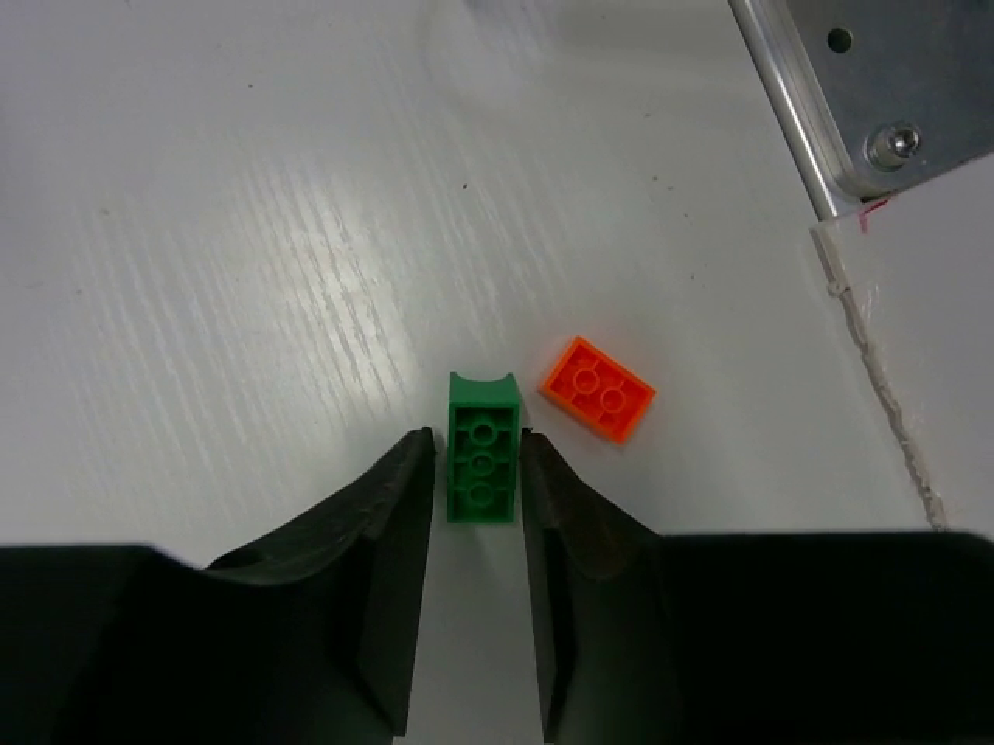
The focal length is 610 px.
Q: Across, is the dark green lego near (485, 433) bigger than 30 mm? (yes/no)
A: no
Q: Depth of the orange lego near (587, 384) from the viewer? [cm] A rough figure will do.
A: 15 cm
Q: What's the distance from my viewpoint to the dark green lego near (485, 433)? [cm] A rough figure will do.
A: 14 cm
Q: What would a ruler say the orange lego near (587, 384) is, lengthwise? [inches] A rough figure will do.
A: 1 in
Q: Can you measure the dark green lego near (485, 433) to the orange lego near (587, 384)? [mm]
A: 29 mm
